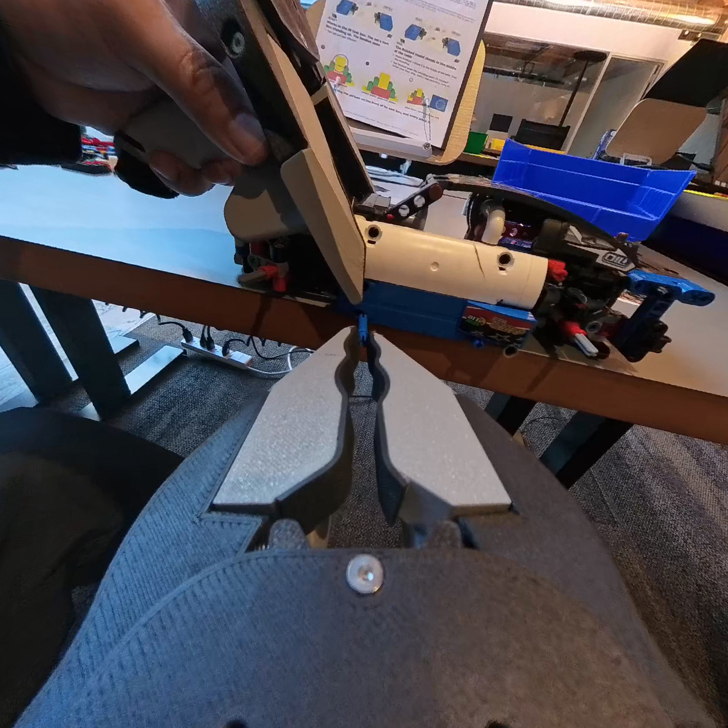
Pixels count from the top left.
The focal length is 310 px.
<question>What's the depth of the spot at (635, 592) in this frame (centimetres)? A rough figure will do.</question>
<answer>Maybe 72 cm.</answer>
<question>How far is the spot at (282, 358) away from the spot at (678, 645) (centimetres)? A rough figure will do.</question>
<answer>It comes to 129 cm.</answer>
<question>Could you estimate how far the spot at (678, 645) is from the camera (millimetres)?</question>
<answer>Looks like 650 mm.</answer>
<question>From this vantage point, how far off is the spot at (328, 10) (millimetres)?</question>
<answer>558 mm, roughly.</answer>
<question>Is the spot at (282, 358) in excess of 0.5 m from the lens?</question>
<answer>yep</answer>
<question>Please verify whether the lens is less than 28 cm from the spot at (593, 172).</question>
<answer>nope</answer>
